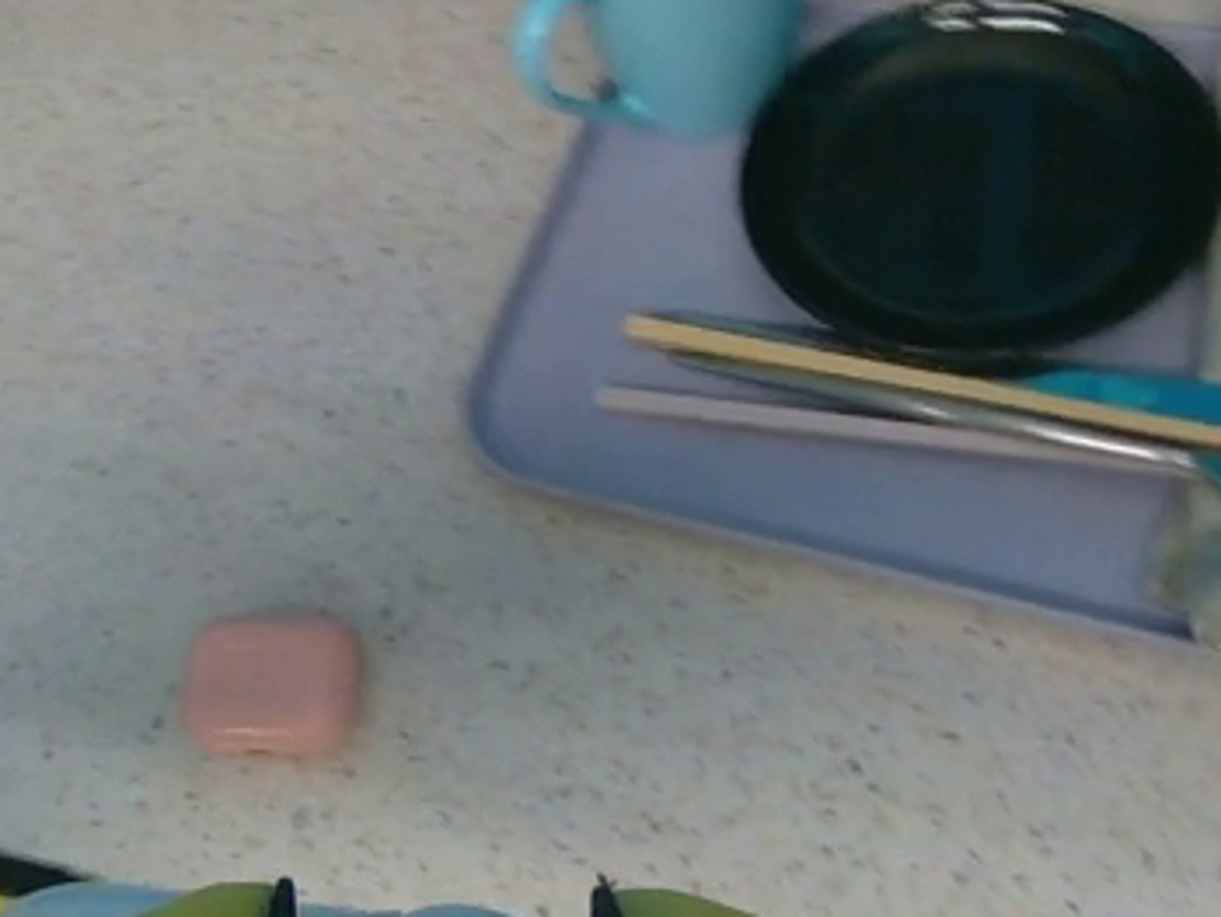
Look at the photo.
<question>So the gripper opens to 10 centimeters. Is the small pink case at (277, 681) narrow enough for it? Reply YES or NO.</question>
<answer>YES</answer>
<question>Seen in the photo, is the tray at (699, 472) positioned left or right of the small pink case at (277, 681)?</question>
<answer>right</answer>
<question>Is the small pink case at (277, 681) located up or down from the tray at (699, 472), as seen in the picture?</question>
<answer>down</answer>
